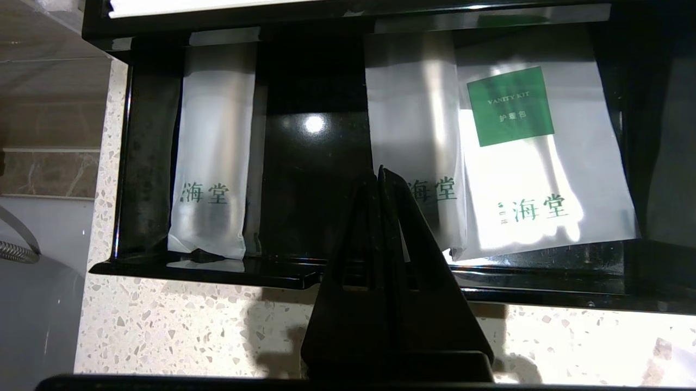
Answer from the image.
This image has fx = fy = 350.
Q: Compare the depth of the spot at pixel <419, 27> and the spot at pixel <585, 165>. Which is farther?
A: The spot at pixel <585, 165>
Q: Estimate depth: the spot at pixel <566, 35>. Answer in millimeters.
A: Approx. 137 millimeters
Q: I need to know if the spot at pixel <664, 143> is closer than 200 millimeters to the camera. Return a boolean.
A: True
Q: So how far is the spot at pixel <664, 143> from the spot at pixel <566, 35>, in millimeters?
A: Approx. 53 millimeters
